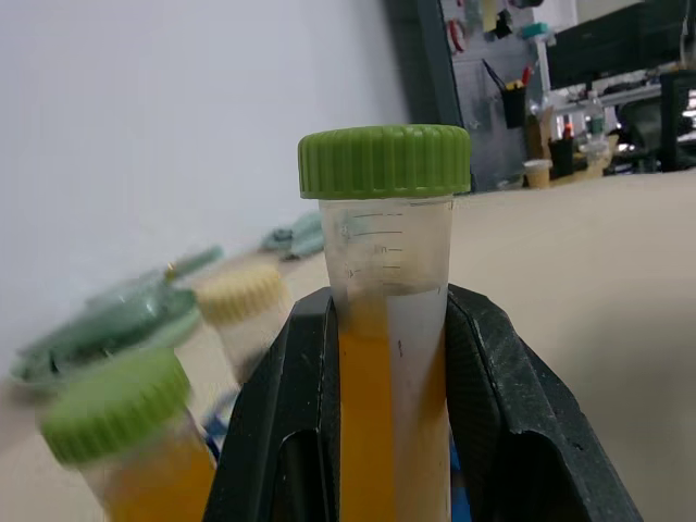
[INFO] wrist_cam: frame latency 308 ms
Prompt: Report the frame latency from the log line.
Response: 308 ms

Prompt: what depth is pixel <338, 202> at
Round it. Spell it out.
Response: Eight centimetres

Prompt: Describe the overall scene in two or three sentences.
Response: A black two-jaw gripper is in front of a pale tabletop, with a clear, green-capped tube of orange contents between its jaws. To the left are blurry containers with green and cream caps and a crumpled teal item against a pale wall. A cluttered desk area with a dark screen, pens in a holder and a bottle is in the background.

Prompt: Along the viewing direction, how far away is the green cap at <384, 161>? Round it. Spell it out.
Response: Seven centimetres

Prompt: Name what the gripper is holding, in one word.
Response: Tube

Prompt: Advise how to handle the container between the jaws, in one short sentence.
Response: Keep it upright and grip its sides gently so the plastic isn't crushed.

Prompt: Is pixel <437, 247> more than 4 centimetres from where the picture was taken? Answer yes or no.
Response: Yes

Prompt: depth from camera for pixel <157, 362>
Round it. Spell it out.
Response: Twelve centimetres

